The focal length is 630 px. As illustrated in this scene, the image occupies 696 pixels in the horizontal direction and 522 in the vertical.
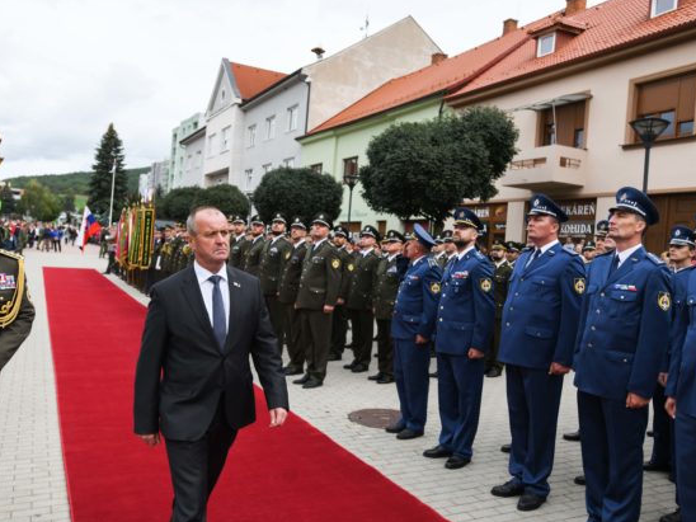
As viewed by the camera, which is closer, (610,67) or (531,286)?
(531,286)

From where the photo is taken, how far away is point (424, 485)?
4918 mm

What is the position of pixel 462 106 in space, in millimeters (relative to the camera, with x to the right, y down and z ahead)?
(3806, -5135, 20894)

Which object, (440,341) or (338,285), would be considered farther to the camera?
(338,285)

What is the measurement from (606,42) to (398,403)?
13.2 meters

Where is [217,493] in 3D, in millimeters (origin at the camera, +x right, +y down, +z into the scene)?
(-936, 1670, 4514)

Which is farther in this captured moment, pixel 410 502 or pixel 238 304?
pixel 410 502

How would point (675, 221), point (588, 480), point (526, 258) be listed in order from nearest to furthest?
1. point (588, 480)
2. point (526, 258)
3. point (675, 221)

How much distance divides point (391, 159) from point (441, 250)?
5768mm

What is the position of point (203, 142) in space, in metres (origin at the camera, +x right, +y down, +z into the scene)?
(-10.97, -8.98, 47.83)

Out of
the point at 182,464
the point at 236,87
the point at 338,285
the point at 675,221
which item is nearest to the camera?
the point at 182,464

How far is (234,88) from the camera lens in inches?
1610

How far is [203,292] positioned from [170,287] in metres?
0.17

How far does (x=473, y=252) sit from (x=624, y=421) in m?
2.10

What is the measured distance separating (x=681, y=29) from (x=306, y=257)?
35.6 feet

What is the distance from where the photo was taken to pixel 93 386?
24.9 ft

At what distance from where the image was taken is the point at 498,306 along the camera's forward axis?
34.1 ft

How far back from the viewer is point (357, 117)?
88.8 feet

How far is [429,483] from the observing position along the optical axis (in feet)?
16.4

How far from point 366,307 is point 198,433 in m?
6.99

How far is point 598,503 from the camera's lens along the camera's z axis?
422cm

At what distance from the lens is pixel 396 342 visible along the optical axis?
6568 mm

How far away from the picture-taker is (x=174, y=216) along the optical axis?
3704 centimetres
